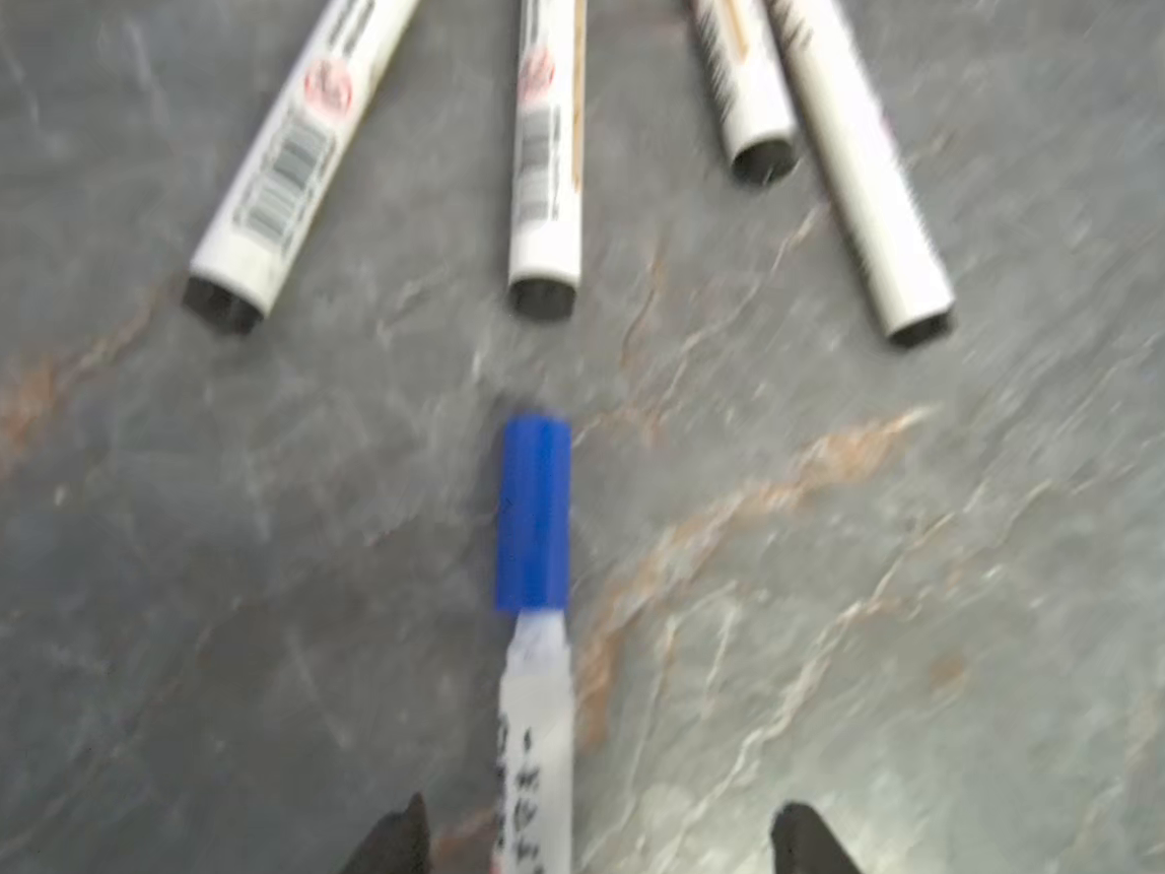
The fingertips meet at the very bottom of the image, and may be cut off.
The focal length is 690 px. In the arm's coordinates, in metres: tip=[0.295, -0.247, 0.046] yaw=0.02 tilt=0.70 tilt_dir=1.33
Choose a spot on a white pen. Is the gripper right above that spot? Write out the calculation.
White pen: at (284, 175)
Where the gripper would land: (549, 812)
Offset right in the picture: about -0.050 m
Offset up in the picture: about 0.103 m
Picture right, in the arm's axes = (cos(yaw), sin(yaw)) = (cos(0.02), sin(0.02)) = (1.000, 0.020)
Picture up, in the arm's axes = (-sin(yaw), cos(yaw)) = (-0.020, 1.000)
Move = offset right * picture right + offset up * picture up = -0.050 * (1.000, 0.020) + 0.103 * (-0.020, 1.000) = (-0.052, 0.102) m
Goal = tip + move = (0.295, -0.247) + (-0.052, 0.102) = (0.243, -0.145) m
Distance to move = sqrt((-0.052)^2 + 0.102^2) = 0.114 m
Lined up (within 0.02 m)? 0.114 >= 0.02, so no
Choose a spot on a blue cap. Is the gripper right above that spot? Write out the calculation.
Blue cap: at (535, 495)
Where the gripper would land: (549, 812)
Offset right in the picture: about -0.003 m
Offset up in the picture: about 0.051 m
Picture right, in the arm's axes = (cos(yaw), sin(yaw)) = (cos(0.02), sin(0.02)) = (1.000, 0.020)
Picture up, in the arm's axes = (-sin(yaw), cos(yaw)) = (-0.020, 1.000)
Move = offset right * picture right + offset up * picture up = -0.003 * (1.000, 0.020) + 0.051 * (-0.020, 1.000) = (-0.004, 0.051) m
Goal = tip + move = (0.295, -0.247) + (-0.004, 0.051) = (0.291, -0.196) m
Distance to move = sqrt((-0.004)^2 + 0.051^2) = 0.051 m
Lined up (within 0.02 m)? 0.051 >= 0.02, so no
